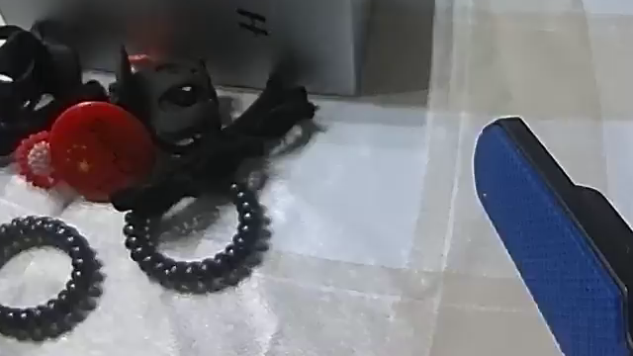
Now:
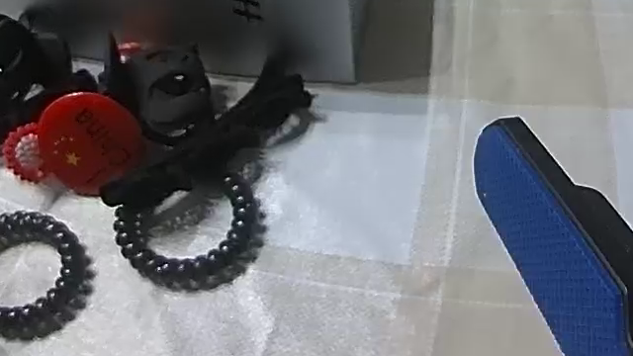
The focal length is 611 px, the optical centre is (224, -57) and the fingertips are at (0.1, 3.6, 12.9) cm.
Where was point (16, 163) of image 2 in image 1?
[28, 170]
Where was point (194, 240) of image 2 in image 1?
[201, 244]
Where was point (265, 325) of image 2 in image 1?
[269, 327]
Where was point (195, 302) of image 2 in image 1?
[202, 304]
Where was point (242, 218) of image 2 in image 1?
[248, 223]
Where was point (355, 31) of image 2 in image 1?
[357, 45]
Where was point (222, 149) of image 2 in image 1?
[229, 158]
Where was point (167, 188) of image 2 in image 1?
[175, 194]
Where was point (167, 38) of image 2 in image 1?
[176, 50]
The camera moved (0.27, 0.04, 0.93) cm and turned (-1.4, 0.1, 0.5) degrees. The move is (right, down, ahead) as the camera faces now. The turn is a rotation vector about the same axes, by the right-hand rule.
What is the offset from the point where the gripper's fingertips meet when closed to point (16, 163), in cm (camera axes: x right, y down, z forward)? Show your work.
Match in image 1: (28, 170)
Lens distortion: too large to triangulate
Depth by eye ≈ 21.5 cm
Right of the camera ≈ -8.0 cm
Down from the camera ≈ 8.5 cm
Offset = (right, down, depth) − fingertips = (-8.0, 8.5, 21.5) − (0.1, 3.6, 12.9) = (-8.1, 4.9, 8.6) cm
If I closed now, would that point be between the fingertips? no
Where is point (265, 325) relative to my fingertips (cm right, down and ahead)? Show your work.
Match in image 1: (269, 327)
Lens distortion: significant, but it mostly cancels in the depth
Corrected for the turn = (269, 327) rotated by (1.4, -0.1, -0.5) degrees = (271, 306)
Parallax in y = 306 − 325 = -19 px
Pixels from centre = 306 − (-57) = 363 px
Depth = (focal length × move down − pixels from centre × move ahead) / parallax = (611 × 0.04 − 363 × 0.93) / (-19) = (24.44 − 337.59) / (-19) = -313.15 / (-19) = 16.5 cm
Right of the camera ≈ 1.3 cm
Down from the camera ≈ 12.1 cm
Offset = (right, down, depth) − fingertips = (1.3, 12.1, 16.5) − (0.1, 3.6, 12.9) = (1.2, 8.5, 3.6) cm
If I closed now, would that point be between the fingertips? no
